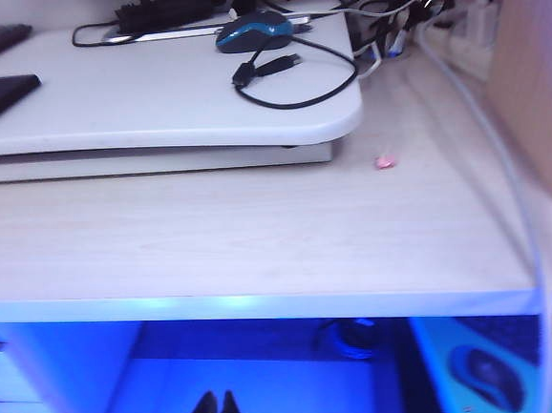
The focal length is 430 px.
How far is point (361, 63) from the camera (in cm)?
61.0
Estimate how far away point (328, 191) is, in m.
0.384
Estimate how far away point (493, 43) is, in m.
0.502
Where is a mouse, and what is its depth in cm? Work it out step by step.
Position in the image: (244, 33)
Edge pixels: (218, 36), (292, 27)
Size in pixels = √((292 - 218)² + (36 - 27)²) = 75 px
Real size ≈ 9.4 cm
Depth = focal length · real size / size in pixels = 430 · 9.4 / 75 = 53.9 cm
